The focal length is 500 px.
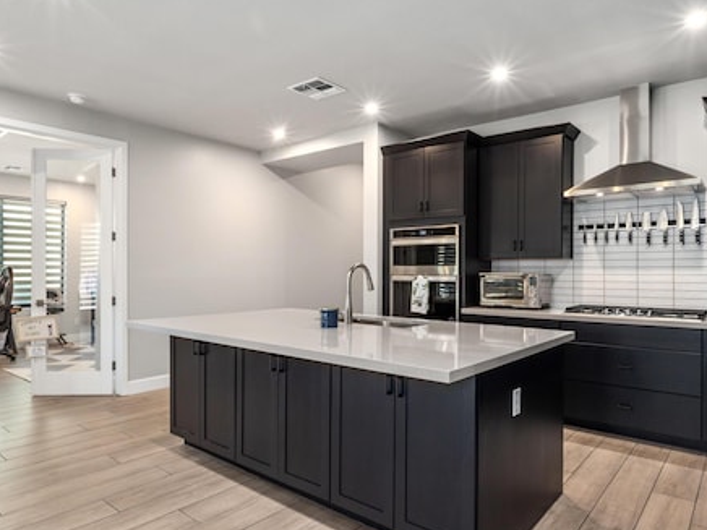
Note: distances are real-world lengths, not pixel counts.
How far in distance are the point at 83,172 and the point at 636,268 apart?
5.01 meters

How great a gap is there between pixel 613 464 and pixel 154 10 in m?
3.79

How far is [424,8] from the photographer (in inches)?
110

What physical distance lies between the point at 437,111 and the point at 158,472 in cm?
364

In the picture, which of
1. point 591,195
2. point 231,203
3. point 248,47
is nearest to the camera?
point 248,47

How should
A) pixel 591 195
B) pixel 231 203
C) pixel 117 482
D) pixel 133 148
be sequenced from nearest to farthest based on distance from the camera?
pixel 117 482 < pixel 591 195 < pixel 133 148 < pixel 231 203

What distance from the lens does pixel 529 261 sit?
4.64 meters

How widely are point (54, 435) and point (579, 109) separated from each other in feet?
16.0

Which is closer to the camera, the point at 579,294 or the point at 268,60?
the point at 268,60

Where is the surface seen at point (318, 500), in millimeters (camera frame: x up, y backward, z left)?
(-1159, -2458, 173)

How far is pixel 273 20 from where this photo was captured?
290 cm

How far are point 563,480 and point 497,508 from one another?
102cm

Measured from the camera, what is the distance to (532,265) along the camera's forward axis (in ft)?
15.2

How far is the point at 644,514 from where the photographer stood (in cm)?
246

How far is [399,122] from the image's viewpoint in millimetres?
4952

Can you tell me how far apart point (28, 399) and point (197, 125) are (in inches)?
119

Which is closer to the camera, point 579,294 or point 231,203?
point 579,294

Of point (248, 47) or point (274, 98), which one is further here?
point (274, 98)

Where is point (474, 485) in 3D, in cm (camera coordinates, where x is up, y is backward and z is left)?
(-83, -188, -45)

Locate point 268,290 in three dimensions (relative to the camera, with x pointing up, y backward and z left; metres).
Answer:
(-0.32, -6.17, 1.05)

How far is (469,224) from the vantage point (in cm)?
451

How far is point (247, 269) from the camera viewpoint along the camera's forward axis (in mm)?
5898

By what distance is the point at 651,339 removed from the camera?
345cm
